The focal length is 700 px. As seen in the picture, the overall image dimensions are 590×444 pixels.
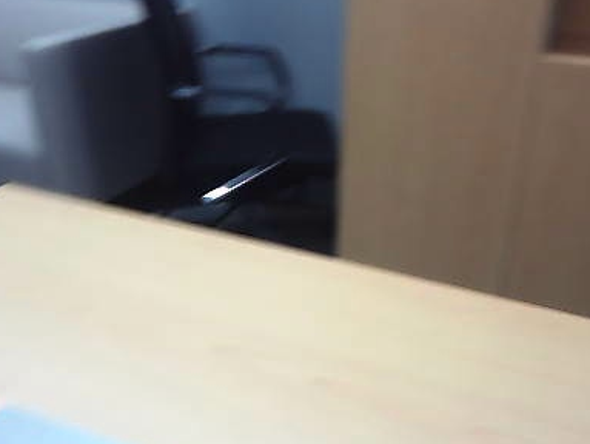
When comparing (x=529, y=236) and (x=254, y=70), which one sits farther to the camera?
(x=254, y=70)

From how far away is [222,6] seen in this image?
257.4 centimetres

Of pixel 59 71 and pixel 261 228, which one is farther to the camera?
pixel 261 228

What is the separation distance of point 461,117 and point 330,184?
499 mm

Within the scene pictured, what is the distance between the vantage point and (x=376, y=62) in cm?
191.7

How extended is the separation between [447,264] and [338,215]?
0.360 metres

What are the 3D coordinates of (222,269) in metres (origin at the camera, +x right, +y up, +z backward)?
(-0.082, -0.053, -0.786)

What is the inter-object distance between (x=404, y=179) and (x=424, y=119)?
18.6cm

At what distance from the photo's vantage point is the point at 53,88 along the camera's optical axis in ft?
6.830

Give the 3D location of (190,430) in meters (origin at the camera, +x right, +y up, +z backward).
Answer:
(-0.083, -0.165, -0.543)

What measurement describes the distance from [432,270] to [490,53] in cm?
65.2

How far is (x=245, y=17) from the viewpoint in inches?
100.48

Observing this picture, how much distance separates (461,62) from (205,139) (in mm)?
842

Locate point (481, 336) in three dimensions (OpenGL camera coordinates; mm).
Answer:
(180, -111, -674)

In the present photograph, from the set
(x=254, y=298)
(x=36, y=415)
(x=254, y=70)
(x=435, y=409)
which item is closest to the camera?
(x=36, y=415)

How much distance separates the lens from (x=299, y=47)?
8.230 feet

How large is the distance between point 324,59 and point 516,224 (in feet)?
3.104

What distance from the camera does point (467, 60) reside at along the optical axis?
5.964 feet

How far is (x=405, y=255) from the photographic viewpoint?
83.25 inches

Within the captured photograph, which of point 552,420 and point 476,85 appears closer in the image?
point 552,420

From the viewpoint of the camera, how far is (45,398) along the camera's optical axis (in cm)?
57.4

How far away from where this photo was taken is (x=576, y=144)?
5.862 ft

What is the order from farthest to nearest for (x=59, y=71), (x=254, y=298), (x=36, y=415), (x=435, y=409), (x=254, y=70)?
(x=254, y=70) > (x=59, y=71) > (x=254, y=298) > (x=435, y=409) > (x=36, y=415)
